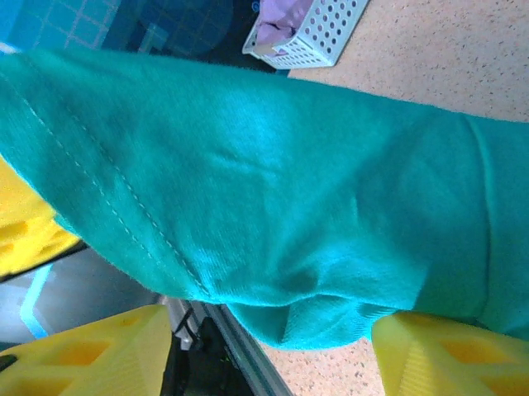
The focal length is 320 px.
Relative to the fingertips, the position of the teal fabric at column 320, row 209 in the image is higher.
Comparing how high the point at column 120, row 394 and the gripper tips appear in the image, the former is lower.
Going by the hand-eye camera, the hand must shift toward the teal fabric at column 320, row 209 up.
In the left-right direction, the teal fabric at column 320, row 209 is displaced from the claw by 11mm right.
